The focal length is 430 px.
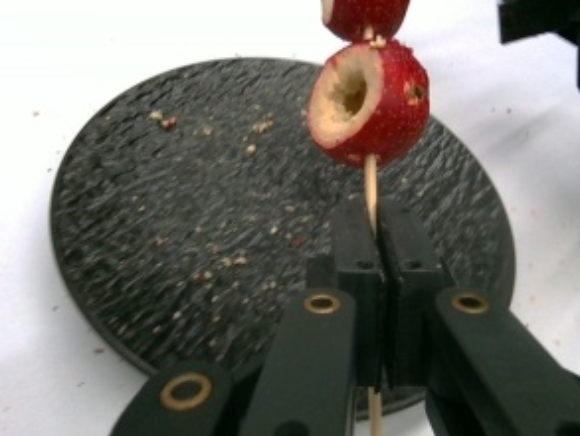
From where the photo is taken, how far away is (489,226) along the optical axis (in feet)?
0.682

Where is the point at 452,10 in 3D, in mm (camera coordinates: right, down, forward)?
(166, -212, 422)

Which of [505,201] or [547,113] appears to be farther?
[547,113]

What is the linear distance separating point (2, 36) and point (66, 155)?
14.1cm

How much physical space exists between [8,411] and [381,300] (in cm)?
13.9

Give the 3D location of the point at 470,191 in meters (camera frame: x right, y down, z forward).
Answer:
(0.097, -0.014, 0.223)

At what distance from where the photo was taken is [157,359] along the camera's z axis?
14.3 cm

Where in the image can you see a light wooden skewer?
[373, 193]

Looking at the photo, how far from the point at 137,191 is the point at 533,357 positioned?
0.174 m

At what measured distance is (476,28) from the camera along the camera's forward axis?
0.405 metres

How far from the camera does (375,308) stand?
7.4 cm

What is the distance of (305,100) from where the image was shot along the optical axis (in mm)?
258

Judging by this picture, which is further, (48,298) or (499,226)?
(499,226)

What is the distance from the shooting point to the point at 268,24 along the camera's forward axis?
0.335 meters

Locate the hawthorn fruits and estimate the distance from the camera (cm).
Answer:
(367,102), 8.3 cm

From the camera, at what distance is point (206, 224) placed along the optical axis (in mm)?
194

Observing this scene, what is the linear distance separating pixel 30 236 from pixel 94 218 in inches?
1.36

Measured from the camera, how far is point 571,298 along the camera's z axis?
212mm

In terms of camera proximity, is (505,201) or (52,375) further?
(505,201)
